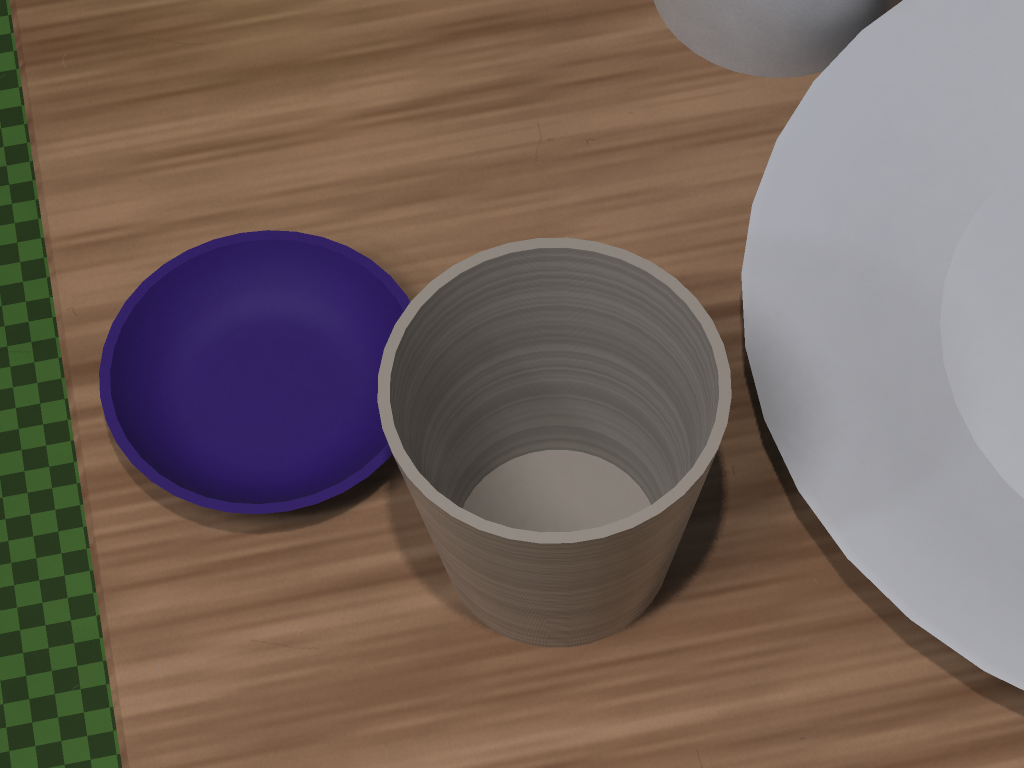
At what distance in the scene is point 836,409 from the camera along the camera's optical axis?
0.80 metres

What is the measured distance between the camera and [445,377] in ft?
2.50

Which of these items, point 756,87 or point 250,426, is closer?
point 250,426

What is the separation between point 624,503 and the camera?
2.622ft

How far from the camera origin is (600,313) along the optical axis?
29.96 inches

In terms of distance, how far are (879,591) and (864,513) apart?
2.4 centimetres

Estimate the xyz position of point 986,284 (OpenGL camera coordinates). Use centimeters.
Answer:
(13.3, 2.8, -83.1)

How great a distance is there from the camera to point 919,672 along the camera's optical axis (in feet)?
2.55

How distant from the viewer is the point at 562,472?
804 mm

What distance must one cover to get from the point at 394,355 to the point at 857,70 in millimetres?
192

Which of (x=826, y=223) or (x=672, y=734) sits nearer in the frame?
(x=672, y=734)

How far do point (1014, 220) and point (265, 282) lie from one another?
0.21 metres

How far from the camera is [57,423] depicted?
5.209ft

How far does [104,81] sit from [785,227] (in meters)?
0.21

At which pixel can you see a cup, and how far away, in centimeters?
(555, 430), 80.1 centimeters

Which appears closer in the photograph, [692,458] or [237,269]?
[692,458]

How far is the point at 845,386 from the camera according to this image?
0.80 metres

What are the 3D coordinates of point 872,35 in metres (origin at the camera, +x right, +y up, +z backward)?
(0.103, 0.100, -0.852)
